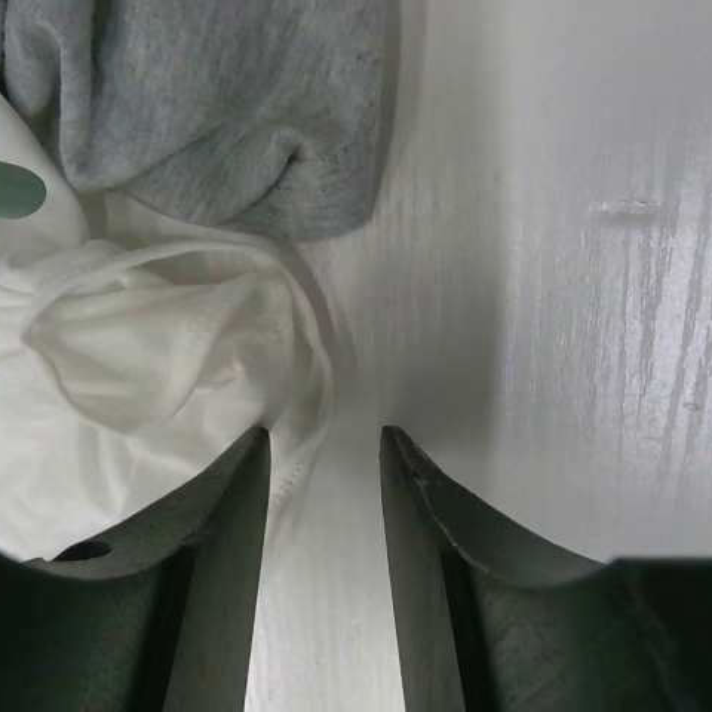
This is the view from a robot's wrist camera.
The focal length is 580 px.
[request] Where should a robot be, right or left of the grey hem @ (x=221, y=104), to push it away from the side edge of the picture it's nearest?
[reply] left
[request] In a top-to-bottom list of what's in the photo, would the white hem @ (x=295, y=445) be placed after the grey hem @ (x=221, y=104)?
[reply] yes
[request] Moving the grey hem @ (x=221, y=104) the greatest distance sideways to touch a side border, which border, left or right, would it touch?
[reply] right
